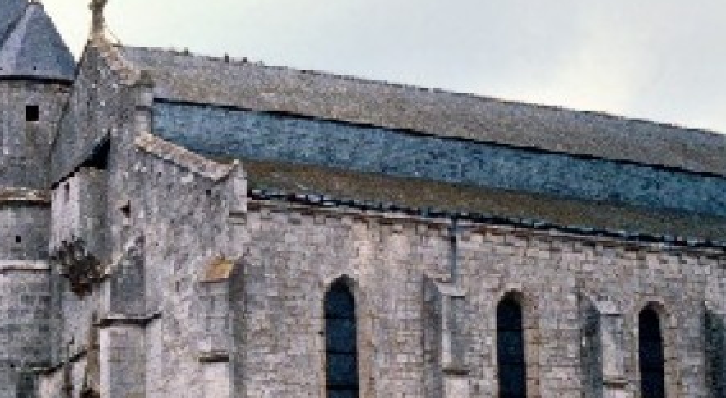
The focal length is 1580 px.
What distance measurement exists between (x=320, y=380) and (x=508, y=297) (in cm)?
569

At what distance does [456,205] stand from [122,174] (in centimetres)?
815

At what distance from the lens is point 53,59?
1692 inches

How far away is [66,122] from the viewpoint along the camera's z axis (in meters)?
41.5

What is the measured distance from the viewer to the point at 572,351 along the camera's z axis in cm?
3800

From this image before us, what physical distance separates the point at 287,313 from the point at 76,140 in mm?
9557

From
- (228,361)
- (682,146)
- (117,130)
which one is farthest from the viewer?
(682,146)

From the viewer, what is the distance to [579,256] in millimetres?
38743

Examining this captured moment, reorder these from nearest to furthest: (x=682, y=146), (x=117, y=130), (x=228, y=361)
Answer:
(x=228, y=361) → (x=117, y=130) → (x=682, y=146)

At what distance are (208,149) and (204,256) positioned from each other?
17.0ft

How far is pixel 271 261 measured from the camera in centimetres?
3423

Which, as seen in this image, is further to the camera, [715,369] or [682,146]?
[682,146]

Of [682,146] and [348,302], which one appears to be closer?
[348,302]

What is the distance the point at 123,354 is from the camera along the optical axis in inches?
1410

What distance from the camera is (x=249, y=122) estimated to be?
39.7 meters

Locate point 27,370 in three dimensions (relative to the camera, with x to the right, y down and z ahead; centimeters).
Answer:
(-860, 440, 4044)

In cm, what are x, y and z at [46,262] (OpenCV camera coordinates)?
(-817, 165, 4089)

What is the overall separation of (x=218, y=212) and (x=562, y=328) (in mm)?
9381

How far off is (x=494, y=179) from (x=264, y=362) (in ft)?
37.9

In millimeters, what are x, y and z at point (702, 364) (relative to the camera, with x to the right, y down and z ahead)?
(8615, 4200, 40061)

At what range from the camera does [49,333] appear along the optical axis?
40666mm

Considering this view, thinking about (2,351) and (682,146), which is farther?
(682,146)

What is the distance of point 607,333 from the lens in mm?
37544
